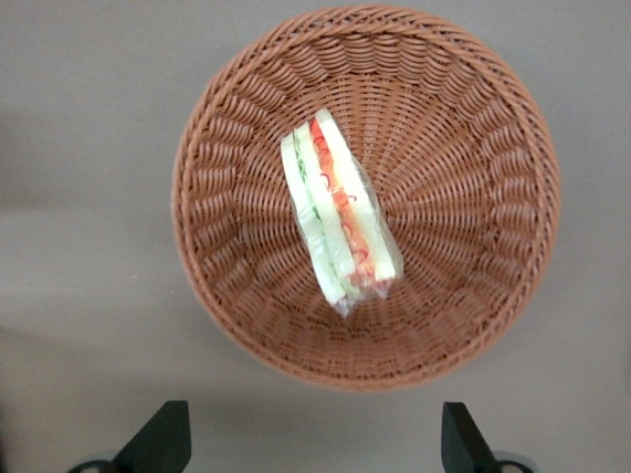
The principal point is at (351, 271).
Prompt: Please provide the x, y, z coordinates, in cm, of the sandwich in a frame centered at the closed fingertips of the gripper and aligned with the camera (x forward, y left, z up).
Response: (11.3, -0.4, 8.8)

